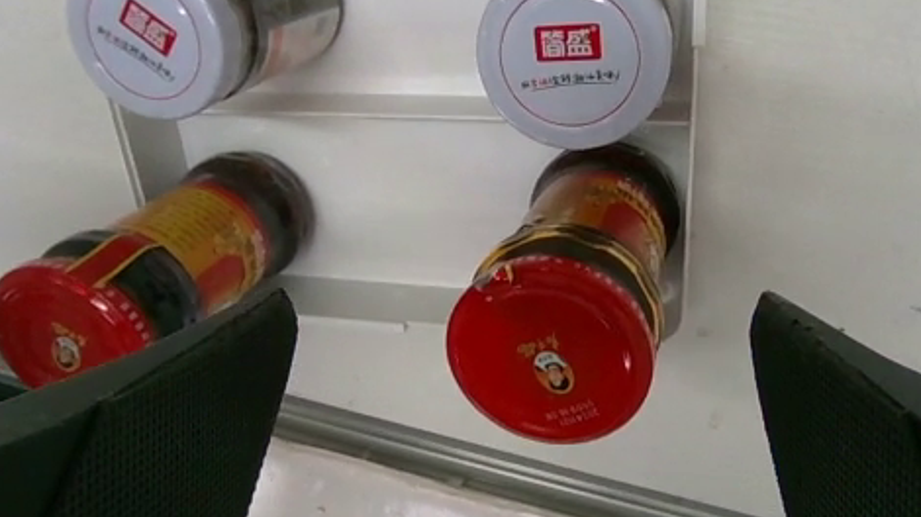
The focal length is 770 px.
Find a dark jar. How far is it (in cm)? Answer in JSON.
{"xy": [118, 286], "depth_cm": 27.7}
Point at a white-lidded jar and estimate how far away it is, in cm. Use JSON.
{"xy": [581, 32], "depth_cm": 23.6}
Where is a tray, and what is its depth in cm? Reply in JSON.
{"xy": [420, 179], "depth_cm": 37.7}
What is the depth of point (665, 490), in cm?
42.5
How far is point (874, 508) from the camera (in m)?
0.09
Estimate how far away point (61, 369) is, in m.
0.29
